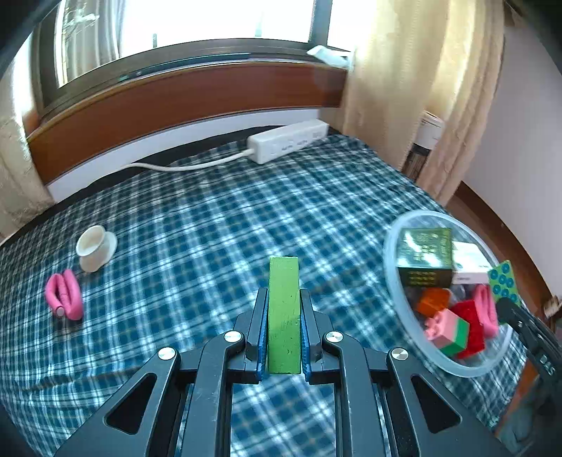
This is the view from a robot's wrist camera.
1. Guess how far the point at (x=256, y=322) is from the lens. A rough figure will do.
9 cm.
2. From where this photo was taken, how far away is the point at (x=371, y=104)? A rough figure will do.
44 cm.
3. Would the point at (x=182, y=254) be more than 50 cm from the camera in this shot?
No.
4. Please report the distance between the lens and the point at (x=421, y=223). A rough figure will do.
24 cm.
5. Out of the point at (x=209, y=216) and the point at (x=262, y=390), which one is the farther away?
The point at (x=209, y=216).
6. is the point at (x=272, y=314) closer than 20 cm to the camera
Yes.
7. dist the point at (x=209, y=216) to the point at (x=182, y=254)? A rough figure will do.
6 cm.
